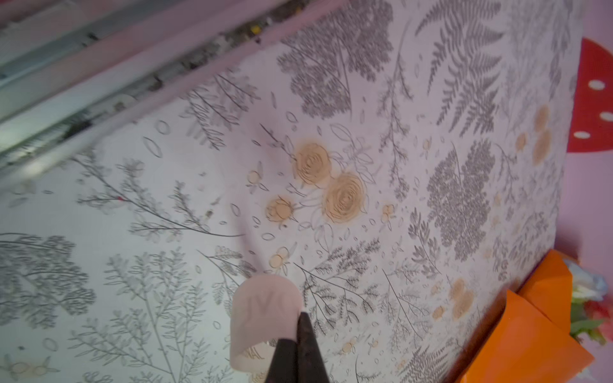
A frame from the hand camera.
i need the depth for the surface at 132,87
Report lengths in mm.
Somewhere near 120 millimetres.
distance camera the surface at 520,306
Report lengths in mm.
Approximately 338 millimetres.
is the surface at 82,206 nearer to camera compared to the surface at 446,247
Yes
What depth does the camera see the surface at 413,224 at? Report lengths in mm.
Estimated at 219 millimetres.
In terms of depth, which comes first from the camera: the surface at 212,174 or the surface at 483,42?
The surface at 212,174 is closer.
